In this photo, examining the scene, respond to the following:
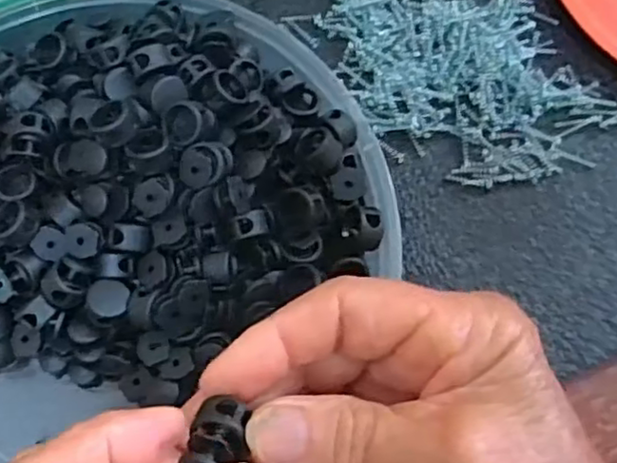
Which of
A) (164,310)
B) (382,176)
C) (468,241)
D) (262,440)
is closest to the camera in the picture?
(262,440)

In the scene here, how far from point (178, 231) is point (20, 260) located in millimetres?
62

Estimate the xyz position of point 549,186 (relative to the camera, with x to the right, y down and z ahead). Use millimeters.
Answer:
(103, -20, 304)

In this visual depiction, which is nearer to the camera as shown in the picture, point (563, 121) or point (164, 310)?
point (164, 310)

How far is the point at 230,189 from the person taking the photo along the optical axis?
0.783ft

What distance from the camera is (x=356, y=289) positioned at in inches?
7.46

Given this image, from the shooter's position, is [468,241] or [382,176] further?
[468,241]

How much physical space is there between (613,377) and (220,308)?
0.562 feet

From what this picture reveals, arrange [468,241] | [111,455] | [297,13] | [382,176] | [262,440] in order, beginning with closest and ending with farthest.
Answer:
[111,455] < [262,440] < [382,176] < [468,241] < [297,13]

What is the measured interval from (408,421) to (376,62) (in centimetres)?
18.4

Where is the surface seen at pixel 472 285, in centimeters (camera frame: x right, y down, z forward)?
(6.7, 2.3, 29.0)

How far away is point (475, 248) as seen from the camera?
295 mm

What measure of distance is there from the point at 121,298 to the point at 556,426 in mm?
151

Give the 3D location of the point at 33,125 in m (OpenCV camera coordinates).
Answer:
(-0.107, -0.042, 0.247)

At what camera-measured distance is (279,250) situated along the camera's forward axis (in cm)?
25.4

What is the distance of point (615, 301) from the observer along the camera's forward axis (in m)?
0.289

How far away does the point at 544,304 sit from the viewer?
289 mm

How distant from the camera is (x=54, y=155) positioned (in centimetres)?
25.3

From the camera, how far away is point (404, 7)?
1.060 feet

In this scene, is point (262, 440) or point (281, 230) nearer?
point (262, 440)

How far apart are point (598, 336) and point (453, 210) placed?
7.5cm

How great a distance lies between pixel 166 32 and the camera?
0.883ft

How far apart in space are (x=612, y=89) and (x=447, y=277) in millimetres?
118
